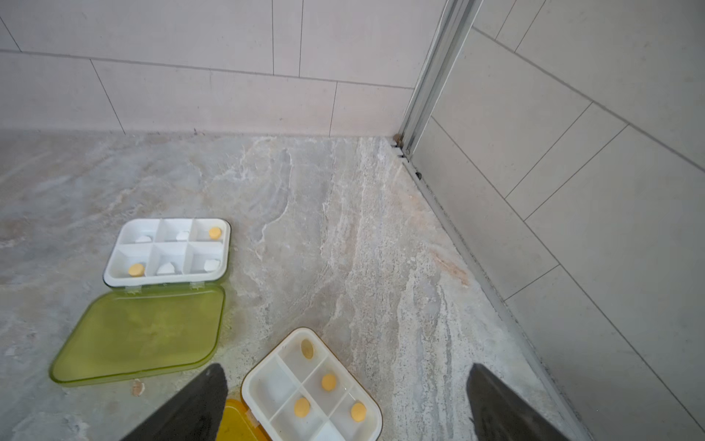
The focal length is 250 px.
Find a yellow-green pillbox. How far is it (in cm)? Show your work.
Location: (168, 251)
Endpoints: (133, 377), (146, 218)
Apparent size = sqrt((146 - 133)^2 + (377 - 218)^2) = 160 px
Physical size ≈ 13.6 cm
Distance = focal length * physical size / apparent size = 250 * 13.6 / 160 = 21.2 cm
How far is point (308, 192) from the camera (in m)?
0.342
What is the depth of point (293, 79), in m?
0.373
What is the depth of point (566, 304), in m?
0.262
